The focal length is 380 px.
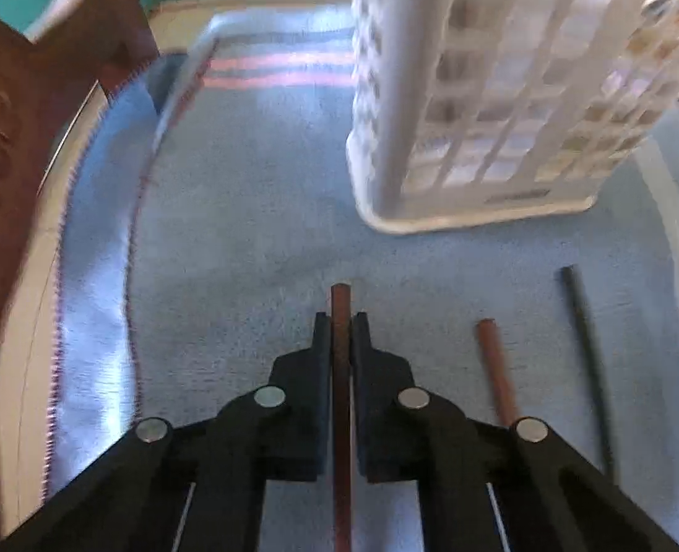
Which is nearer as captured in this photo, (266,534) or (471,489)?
(471,489)

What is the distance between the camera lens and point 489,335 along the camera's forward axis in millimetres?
123

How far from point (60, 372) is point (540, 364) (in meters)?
0.172

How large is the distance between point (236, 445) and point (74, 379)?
0.083 meters

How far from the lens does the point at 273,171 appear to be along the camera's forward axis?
14.3cm

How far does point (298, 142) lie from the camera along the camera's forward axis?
0.488ft

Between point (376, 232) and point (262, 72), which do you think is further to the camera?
point (262, 72)

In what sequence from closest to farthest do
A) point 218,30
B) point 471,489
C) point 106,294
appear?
point 471,489 → point 106,294 → point 218,30

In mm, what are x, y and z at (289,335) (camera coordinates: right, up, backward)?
(-16, -19, -120)

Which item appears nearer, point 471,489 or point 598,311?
point 471,489

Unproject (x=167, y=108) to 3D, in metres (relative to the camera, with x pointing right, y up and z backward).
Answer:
(-0.083, 0.078, -0.155)

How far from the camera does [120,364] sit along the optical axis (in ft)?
0.358

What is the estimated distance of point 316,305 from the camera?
0.124 m

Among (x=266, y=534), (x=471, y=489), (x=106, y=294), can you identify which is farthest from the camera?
(x=106, y=294)

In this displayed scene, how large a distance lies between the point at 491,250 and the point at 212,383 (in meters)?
0.110

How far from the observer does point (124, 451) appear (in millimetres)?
61

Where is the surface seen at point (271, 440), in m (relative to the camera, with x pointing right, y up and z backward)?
(-0.014, -0.034, -0.072)

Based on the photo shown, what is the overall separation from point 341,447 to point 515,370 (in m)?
0.064

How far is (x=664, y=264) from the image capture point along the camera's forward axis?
0.449 ft

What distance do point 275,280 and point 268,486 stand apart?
6.7 cm

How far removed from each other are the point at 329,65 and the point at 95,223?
0.428 ft

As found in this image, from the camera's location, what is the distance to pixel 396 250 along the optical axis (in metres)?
0.134

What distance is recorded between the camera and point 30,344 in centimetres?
51.0
